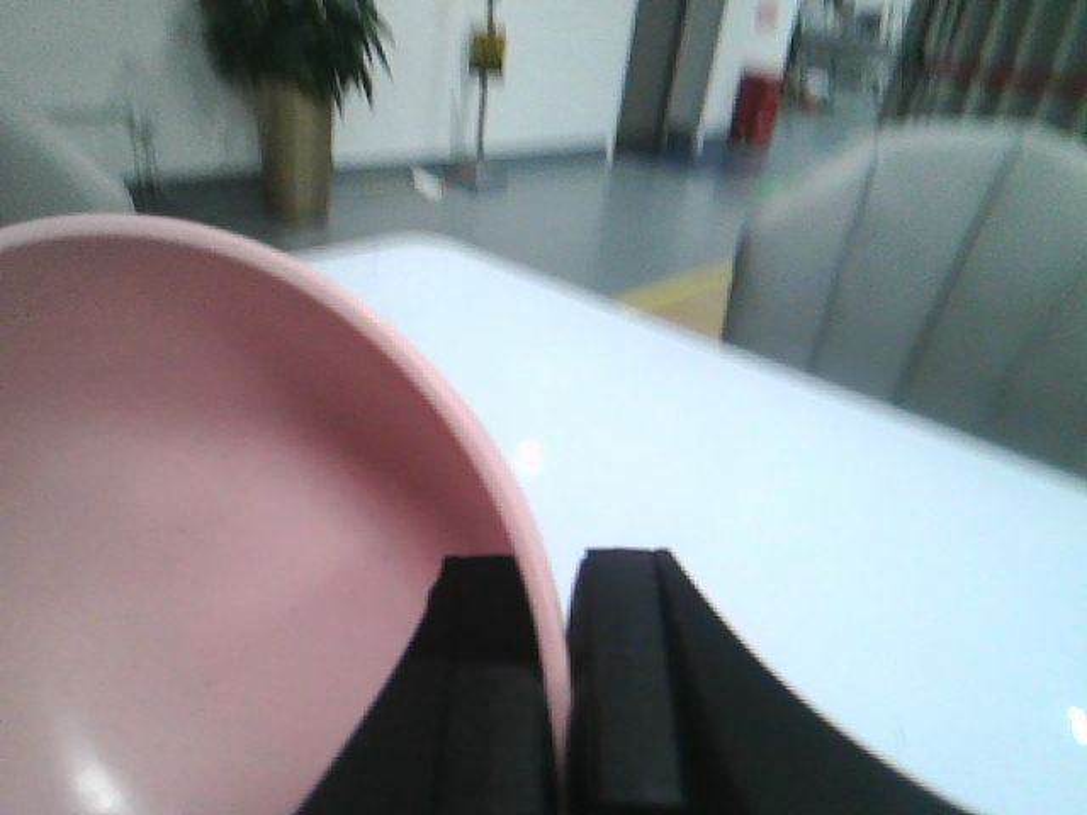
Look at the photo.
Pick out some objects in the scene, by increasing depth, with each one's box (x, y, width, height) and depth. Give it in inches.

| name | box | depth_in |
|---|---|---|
| gray upholstered chair | [0, 83, 132, 143] | 33.4 |
| gray upholstered chair | [724, 122, 363, 352] | 39.9 |

